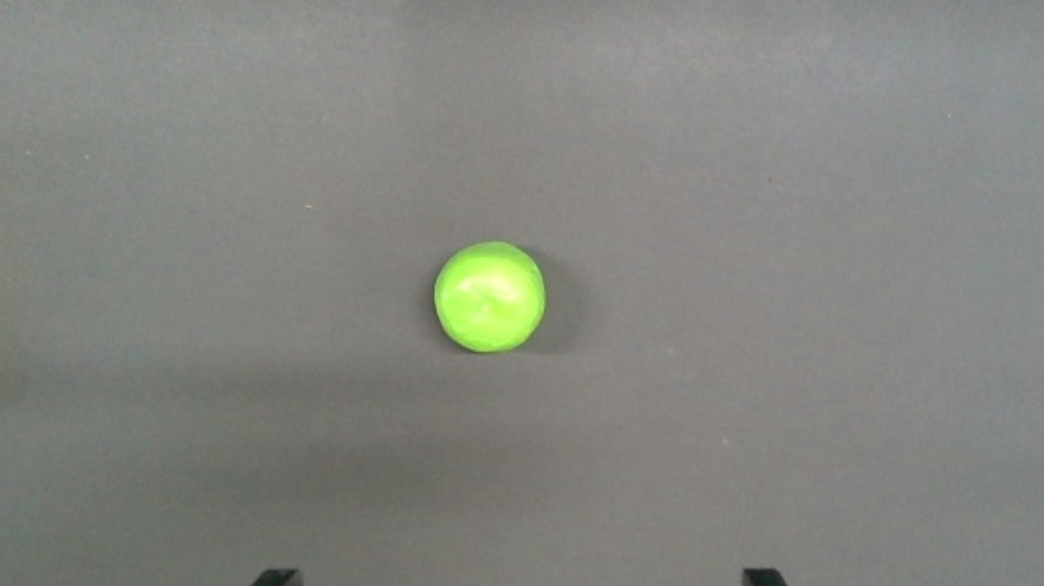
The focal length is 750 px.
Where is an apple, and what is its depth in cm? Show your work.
Position in the image: (489, 294)
Endpoints: (433, 296), (546, 296)
Apparent size = 546 - 433 = 113 px
Actual size ≈ 7.8 cm
Distance = focal length · actual size / apparent size = 750 · 7.8 / 113 = 51.8 cm
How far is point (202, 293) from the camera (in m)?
0.568
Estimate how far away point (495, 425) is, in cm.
59.1
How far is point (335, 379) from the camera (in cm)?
58.3
